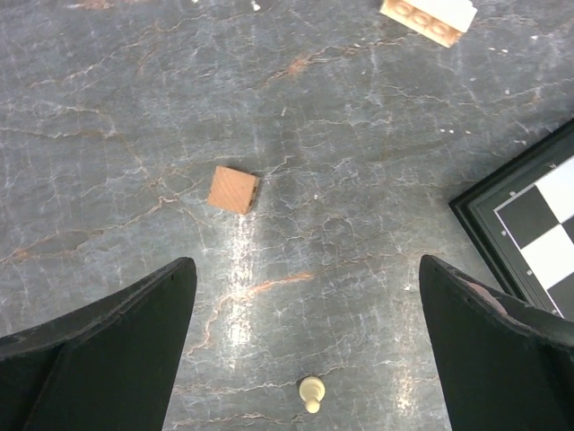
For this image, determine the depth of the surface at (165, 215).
About 0.320 meters.

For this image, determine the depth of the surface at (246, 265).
About 0.320 meters.

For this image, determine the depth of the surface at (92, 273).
About 0.325 meters.

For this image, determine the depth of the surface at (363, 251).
About 0.315 meters.

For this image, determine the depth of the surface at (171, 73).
About 0.313 meters.

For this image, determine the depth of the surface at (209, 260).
About 0.321 meters.

